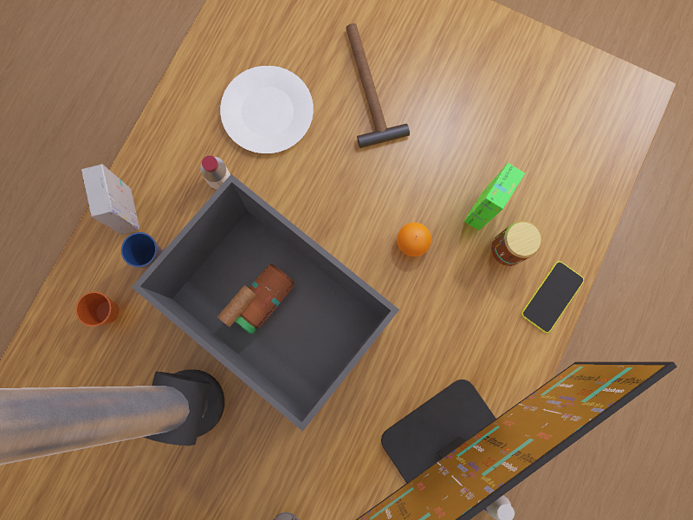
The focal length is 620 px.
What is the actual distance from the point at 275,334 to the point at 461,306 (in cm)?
38.7

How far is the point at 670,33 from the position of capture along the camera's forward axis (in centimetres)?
221.5

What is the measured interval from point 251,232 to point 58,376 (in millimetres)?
482

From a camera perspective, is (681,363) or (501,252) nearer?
(501,252)

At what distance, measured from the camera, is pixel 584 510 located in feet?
6.379

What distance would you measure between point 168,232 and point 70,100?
1109 mm

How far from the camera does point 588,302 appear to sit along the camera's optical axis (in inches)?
80.77

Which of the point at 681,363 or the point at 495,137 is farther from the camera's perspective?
the point at 681,363

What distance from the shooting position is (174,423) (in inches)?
40.52

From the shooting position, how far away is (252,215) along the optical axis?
1.311 m

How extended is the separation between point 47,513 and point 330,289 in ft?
2.300

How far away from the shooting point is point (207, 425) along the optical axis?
1209mm

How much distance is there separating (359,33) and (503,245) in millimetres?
569

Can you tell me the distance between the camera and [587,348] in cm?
202.6

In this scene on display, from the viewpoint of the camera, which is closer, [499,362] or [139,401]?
[139,401]

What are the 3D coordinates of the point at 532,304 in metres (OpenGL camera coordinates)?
(0.384, -0.092, -1.288)

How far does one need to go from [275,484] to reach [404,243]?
1.773ft

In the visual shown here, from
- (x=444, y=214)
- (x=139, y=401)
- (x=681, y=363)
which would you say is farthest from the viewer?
(x=681, y=363)

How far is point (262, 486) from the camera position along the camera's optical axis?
1.226m

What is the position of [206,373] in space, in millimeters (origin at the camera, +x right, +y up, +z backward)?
(-277, -226, -1233)

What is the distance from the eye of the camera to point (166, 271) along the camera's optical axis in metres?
1.131

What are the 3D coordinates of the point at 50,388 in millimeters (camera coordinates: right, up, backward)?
(-348, -151, -733)

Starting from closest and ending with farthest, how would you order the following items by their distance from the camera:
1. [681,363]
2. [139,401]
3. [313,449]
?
[139,401] < [313,449] < [681,363]
